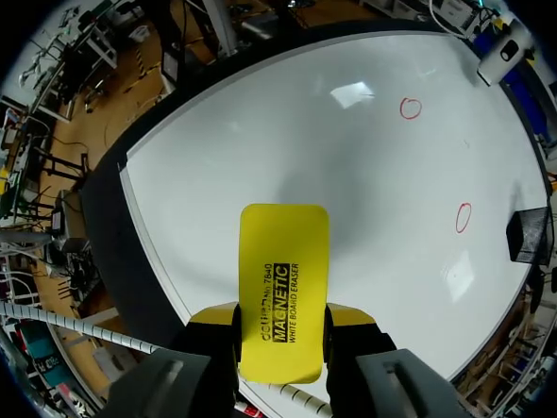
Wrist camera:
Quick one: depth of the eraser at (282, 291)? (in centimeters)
8.8 centimeters
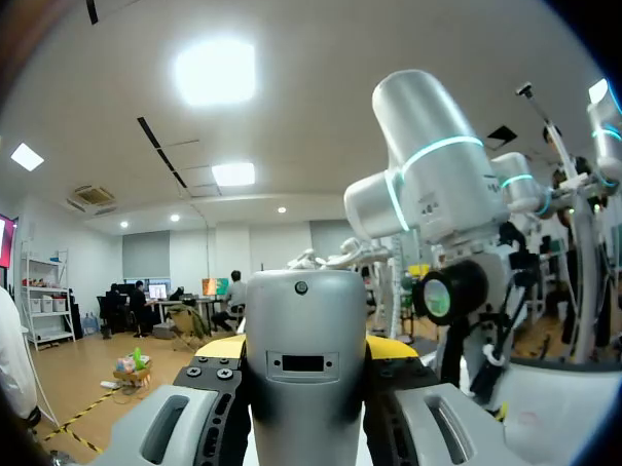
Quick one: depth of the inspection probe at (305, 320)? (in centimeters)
7.1 centimeters
